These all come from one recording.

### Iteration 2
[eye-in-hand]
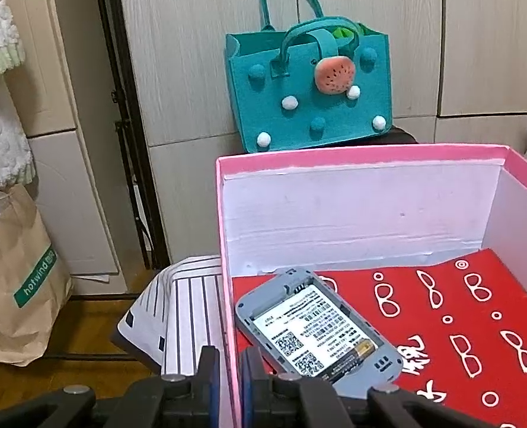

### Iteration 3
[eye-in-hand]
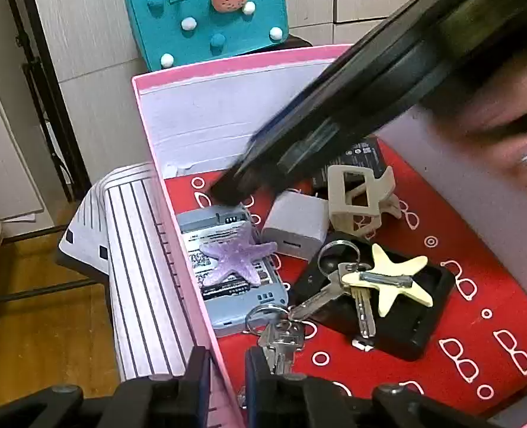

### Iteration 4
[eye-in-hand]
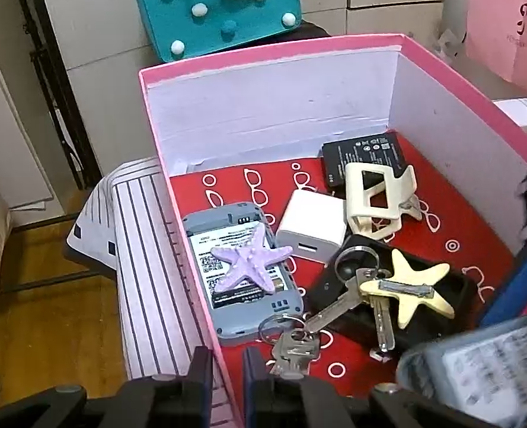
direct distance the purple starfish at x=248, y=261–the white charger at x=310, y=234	0.044 meters
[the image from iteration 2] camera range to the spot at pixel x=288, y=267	0.307 meters
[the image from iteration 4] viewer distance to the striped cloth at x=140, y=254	0.314 meters
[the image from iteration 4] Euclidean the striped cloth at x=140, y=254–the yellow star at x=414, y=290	0.192 meters
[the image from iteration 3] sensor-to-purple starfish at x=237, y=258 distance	0.292 meters
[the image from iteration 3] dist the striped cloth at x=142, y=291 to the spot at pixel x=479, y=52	0.258 meters
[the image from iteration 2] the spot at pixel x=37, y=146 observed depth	1.012 meters
